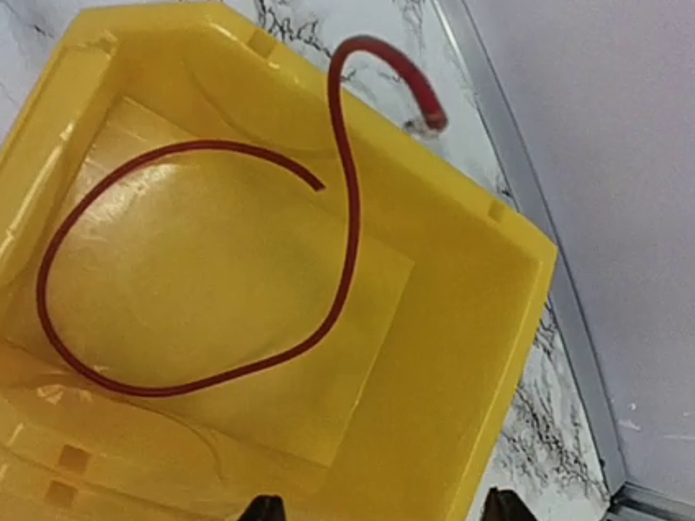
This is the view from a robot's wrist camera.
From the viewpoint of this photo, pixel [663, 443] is 0.321 m away.
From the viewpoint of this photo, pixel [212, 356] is 0.209 m away.
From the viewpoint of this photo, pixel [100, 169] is 0.190 m away.
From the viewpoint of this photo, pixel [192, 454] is 0.168 m away.
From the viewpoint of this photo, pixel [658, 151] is 0.238 m away.
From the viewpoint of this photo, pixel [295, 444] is 0.223 m away.
